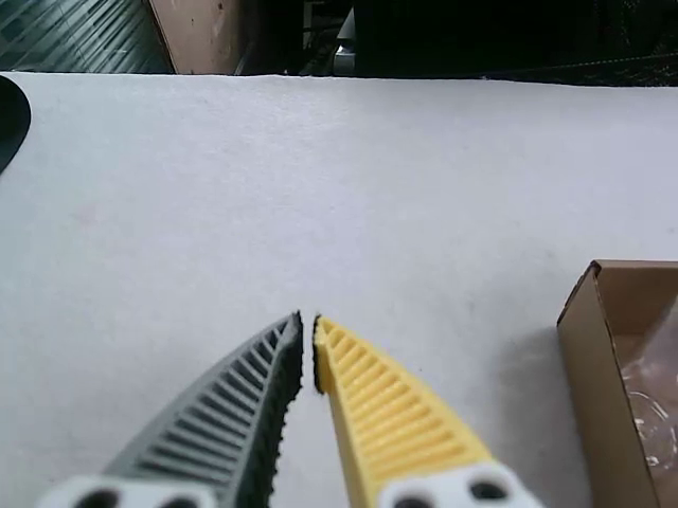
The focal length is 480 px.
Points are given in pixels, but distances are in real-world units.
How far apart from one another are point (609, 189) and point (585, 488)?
0.198 m

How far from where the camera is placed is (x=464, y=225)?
0.975 ft

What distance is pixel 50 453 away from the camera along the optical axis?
211 millimetres

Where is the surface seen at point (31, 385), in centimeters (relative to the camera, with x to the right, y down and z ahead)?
(-15.1, 6.4, 23.3)

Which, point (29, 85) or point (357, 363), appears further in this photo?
point (29, 85)

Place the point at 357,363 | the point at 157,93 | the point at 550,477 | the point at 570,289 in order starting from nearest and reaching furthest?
the point at 357,363 → the point at 550,477 → the point at 570,289 → the point at 157,93

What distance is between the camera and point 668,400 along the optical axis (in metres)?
0.168

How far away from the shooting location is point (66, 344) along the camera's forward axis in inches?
9.80

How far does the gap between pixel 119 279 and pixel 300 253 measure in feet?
0.345

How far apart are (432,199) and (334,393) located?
0.733ft

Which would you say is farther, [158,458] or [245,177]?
[245,177]

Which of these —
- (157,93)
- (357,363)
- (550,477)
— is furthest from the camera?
(157,93)

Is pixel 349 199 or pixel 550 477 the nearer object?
pixel 550 477

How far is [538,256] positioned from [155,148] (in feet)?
0.922

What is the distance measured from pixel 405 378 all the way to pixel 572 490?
0.446 feet

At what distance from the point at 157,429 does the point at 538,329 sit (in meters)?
0.207

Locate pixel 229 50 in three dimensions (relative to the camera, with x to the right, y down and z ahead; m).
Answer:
(-0.301, -0.556, 1.299)

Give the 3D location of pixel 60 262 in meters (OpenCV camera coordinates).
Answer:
(-0.167, 0.005, 0.287)

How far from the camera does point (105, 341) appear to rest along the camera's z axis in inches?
9.81

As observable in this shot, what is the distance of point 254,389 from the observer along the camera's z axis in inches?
4.01

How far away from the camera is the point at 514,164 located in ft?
1.102

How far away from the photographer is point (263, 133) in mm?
370

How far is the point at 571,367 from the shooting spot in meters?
0.222
